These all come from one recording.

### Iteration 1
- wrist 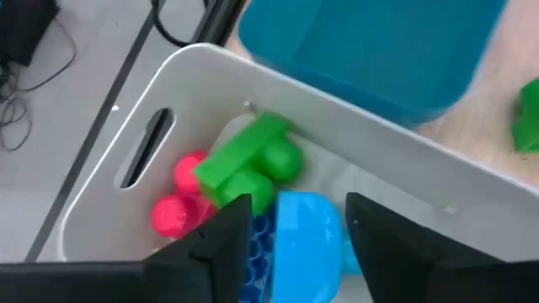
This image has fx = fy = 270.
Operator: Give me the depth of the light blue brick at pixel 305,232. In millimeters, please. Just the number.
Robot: 141
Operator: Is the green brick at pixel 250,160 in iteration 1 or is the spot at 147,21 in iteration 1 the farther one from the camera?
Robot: spot at 147,21 in iteration 1
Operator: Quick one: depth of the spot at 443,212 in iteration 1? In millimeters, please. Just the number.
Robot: 167

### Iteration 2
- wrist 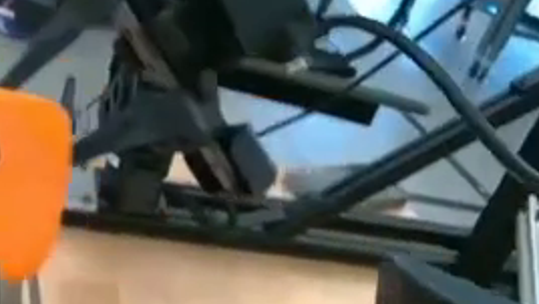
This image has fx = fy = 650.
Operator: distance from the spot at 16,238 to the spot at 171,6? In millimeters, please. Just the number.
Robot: 127

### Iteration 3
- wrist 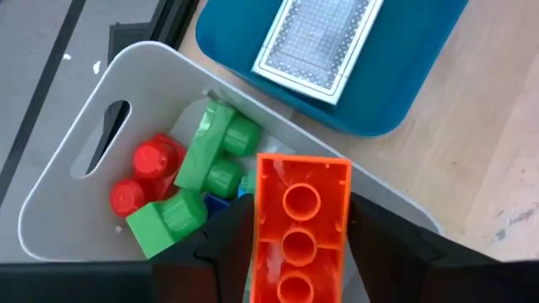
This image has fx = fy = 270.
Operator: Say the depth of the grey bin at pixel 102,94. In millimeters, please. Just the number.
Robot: 149
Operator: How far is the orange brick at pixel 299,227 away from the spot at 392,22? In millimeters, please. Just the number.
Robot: 183

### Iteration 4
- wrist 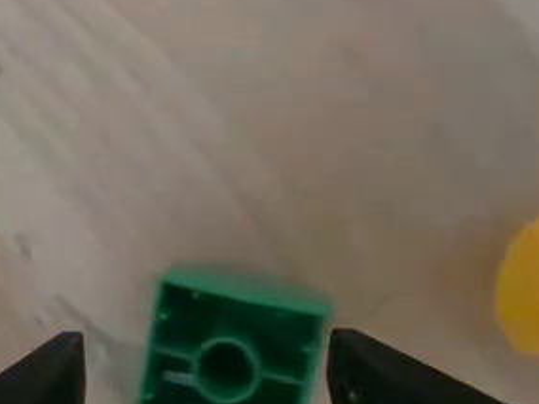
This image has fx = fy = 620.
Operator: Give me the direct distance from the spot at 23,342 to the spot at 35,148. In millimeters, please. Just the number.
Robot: 45
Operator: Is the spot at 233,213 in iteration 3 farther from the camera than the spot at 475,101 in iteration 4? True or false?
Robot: False.
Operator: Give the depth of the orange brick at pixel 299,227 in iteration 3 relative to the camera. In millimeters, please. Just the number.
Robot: 90
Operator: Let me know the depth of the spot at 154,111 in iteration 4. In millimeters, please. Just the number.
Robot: 131
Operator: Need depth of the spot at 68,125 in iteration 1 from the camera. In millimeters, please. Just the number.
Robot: 1452
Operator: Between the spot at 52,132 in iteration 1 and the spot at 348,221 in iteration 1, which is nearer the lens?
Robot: spot at 348,221 in iteration 1
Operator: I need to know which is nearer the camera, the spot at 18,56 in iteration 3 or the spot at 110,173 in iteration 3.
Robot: spot at 110,173 in iteration 3
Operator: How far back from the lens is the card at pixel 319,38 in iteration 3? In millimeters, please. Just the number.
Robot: 190
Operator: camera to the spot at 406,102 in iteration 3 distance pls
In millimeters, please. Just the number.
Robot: 137
